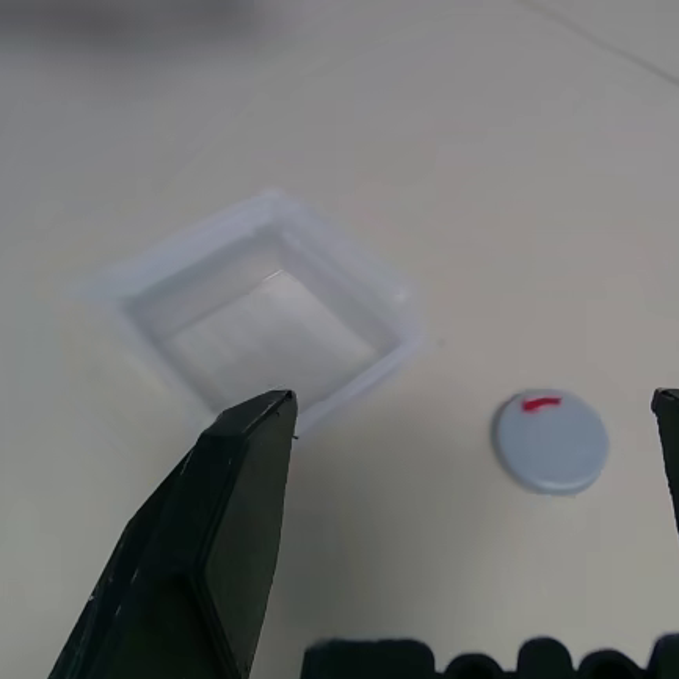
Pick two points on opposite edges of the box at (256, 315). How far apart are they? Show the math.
Real size ≈ 10.9 cm
Edge pixels: (183, 384), (342, 237)
Size in pixels = √((342 - 183)² + (384 - 237)²) = 217 px
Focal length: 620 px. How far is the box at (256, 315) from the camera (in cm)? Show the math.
Distance = focal length × real size / size in pixels = 620 × 10.9 / 217 = 31.1 cm
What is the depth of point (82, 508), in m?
0.253
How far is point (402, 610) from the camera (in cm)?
23.6
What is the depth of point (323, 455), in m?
0.273
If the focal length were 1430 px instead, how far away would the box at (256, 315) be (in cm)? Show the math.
Distance = focal length × real size / size in pixels = 1430 × 10.9 / 217 = 71.8 cm
